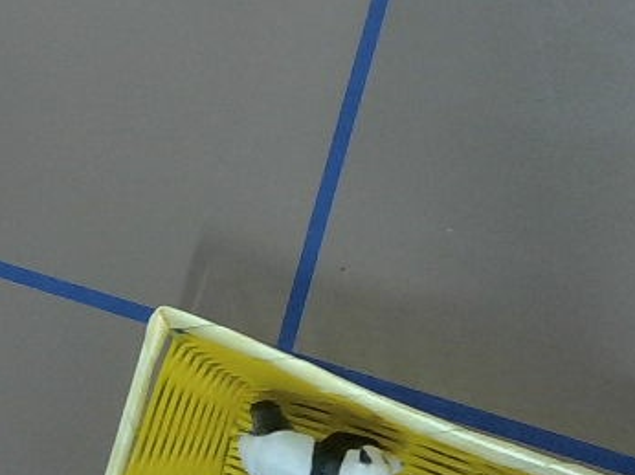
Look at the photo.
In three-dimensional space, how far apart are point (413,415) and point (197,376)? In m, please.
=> Roughly 0.124 m
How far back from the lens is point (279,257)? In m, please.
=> Roughly 0.479 m
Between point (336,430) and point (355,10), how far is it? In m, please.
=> Roughly 0.232 m
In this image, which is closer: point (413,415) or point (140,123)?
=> Point (413,415)
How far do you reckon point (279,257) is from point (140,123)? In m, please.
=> Roughly 0.120 m
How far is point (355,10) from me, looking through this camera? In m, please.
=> Roughly 0.471 m
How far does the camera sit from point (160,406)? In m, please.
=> Roughly 0.436 m
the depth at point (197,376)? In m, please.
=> Roughly 0.447 m
